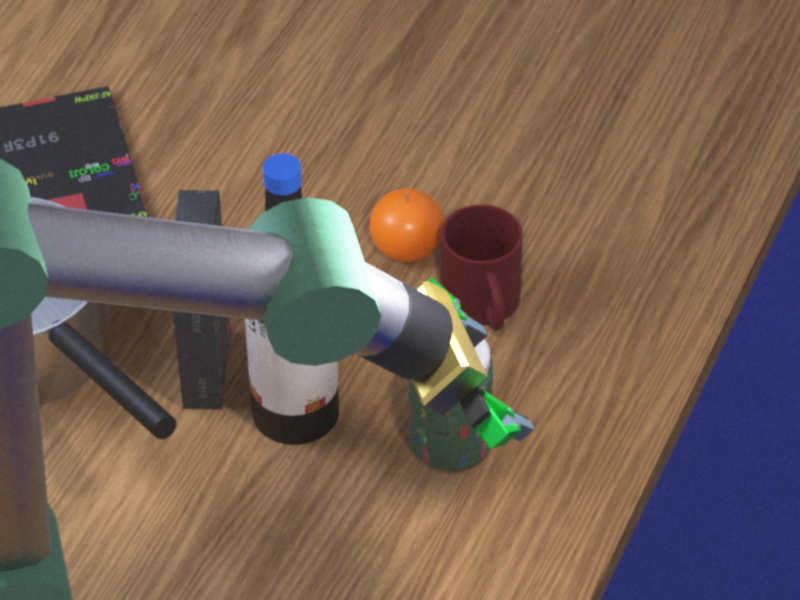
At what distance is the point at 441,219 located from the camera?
99.56 inches

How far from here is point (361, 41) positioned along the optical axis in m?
2.754

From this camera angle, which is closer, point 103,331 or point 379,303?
point 379,303

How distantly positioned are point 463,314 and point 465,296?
14.46 inches

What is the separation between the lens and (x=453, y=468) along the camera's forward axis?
2.380m

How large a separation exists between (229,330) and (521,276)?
0.272 m

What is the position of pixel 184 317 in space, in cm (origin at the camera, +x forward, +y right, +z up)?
(234.9, -18.1, -1.5)

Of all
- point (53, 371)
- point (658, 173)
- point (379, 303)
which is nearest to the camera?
point (379, 303)

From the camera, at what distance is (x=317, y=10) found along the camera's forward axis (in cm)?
278.6

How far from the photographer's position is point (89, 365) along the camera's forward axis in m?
2.336

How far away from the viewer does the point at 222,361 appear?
7.968 feet

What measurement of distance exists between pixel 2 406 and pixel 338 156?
76.9 cm

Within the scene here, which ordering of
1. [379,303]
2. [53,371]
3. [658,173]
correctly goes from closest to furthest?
[379,303] → [53,371] → [658,173]

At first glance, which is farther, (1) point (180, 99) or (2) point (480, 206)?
(1) point (180, 99)

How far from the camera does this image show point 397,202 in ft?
8.264

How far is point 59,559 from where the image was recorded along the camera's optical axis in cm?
210.7

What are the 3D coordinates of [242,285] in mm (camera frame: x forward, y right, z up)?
(1904, -107, 10)

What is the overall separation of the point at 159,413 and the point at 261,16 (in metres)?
0.633

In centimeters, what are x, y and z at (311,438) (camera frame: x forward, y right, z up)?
(240.8, -7.6, -11.9)

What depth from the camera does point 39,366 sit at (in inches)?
94.65

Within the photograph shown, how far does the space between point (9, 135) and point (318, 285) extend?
2.709 ft

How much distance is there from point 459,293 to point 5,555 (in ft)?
1.883
